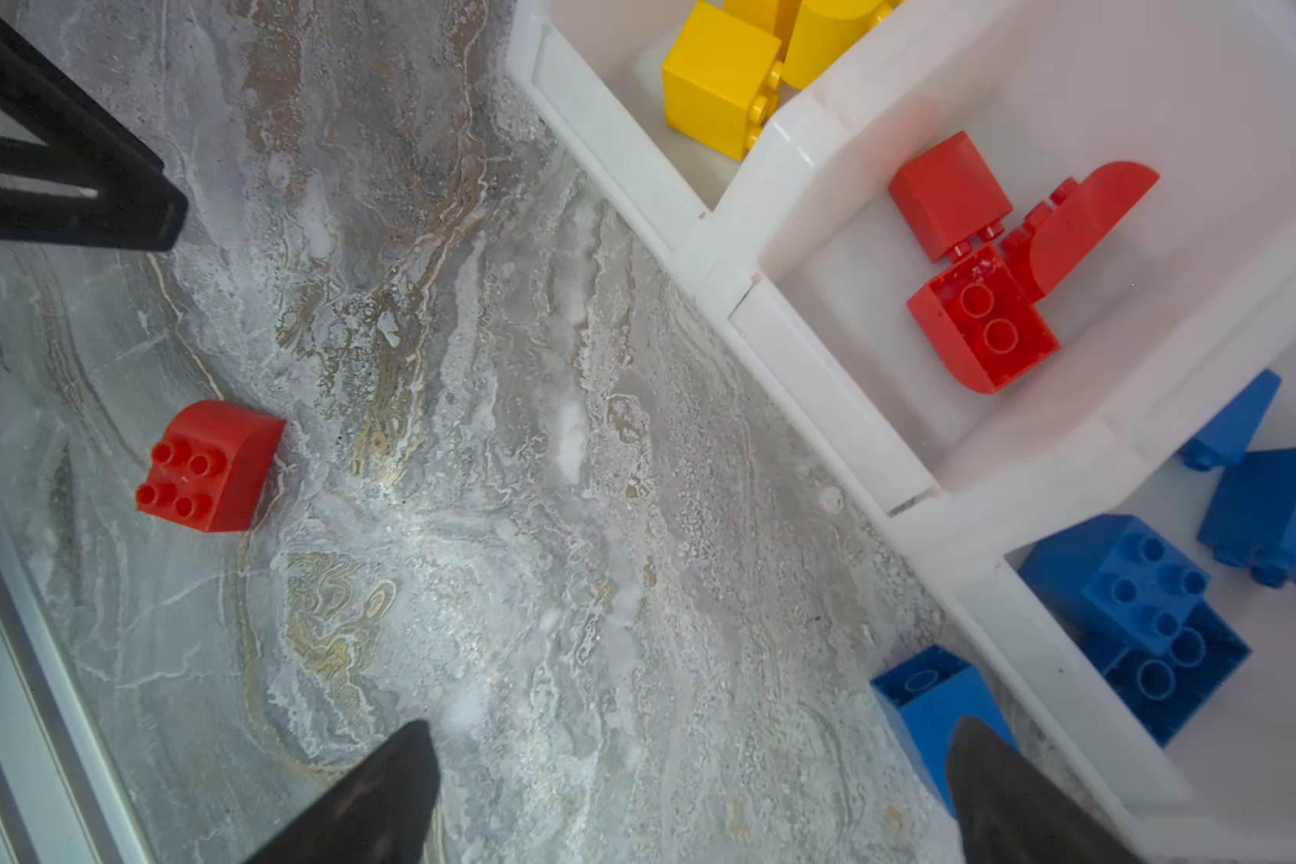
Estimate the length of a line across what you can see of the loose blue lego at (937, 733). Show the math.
True span ≈ 3.5 cm
Edges: (906, 751), (995, 701)
Span in pixels = √((995 - 906)² + (751 - 701)²) = 102 px
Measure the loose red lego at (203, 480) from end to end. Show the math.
True span ≈ 5.0 cm
Edges: (188, 527), (230, 403)
Span in pixels = √((230 - 188)² + (527 - 403)²) = 131 px
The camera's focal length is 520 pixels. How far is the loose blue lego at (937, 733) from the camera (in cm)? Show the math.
Distance from the camera = focal length · true span / span in pixels = 520 · 3.5 / 102 = 17.8 cm
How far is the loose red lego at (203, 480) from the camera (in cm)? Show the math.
Distance from the camera = focal length · true span / span in pixels = 520 · 5.0 / 131 = 19.8 cm
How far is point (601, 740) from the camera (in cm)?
21.3
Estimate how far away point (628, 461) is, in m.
0.23
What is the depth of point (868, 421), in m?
0.18
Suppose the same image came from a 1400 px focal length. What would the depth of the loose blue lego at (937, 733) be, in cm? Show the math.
Distance from the camera = focal length · true span / span in pixels = 1400 · 3.5 / 102 = 48.0 cm
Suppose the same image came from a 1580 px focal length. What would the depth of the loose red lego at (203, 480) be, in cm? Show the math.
Distance from the camera = focal length · true span / span in pixels = 1580 · 5.0 / 131 = 60.3 cm
